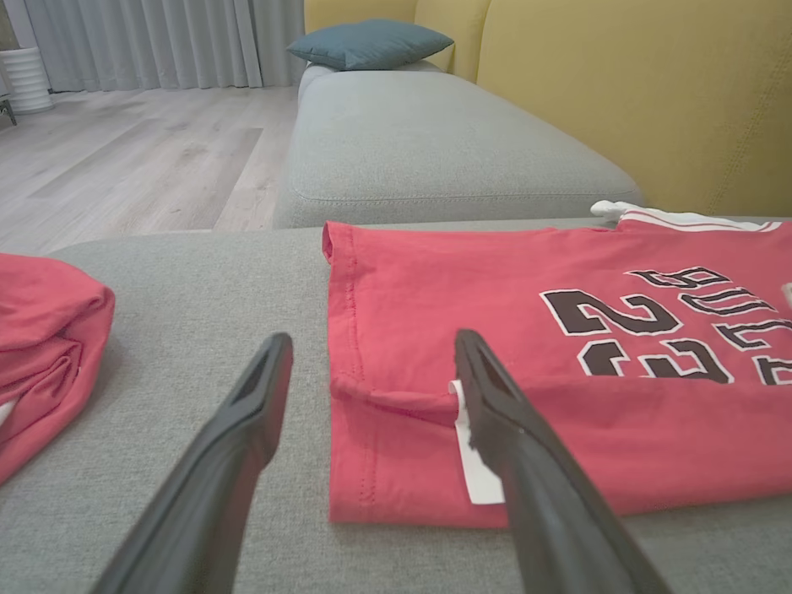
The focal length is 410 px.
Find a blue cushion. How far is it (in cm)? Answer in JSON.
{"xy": [371, 40], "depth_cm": 145.4}
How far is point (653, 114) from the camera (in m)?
0.632
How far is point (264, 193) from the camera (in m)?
1.445
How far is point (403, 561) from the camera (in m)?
0.155
